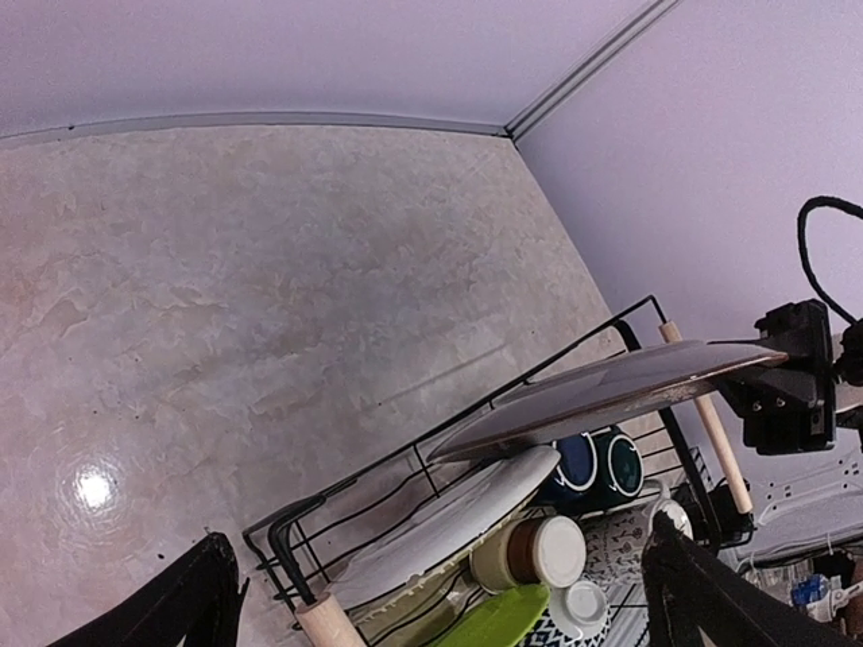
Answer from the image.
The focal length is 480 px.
[request] Report the distance the lime-green plate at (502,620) lies ahead of the fingertips along the gripper's heading.
[reply] Around 12.0 cm.
[request] what is distance of the mug at (615,538) to the camera
[reply] Around 42.1 cm.
[request] Do we move right or left to line up with the lime-green plate?
[reply] Right.
